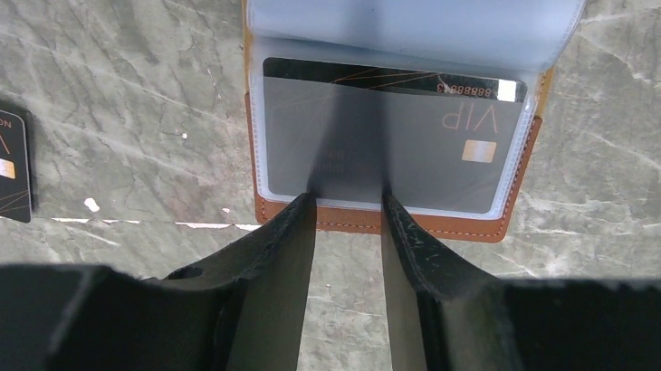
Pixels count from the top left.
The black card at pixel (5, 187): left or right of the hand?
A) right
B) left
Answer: B
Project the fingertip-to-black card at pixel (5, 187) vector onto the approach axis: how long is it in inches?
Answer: 0.4 in
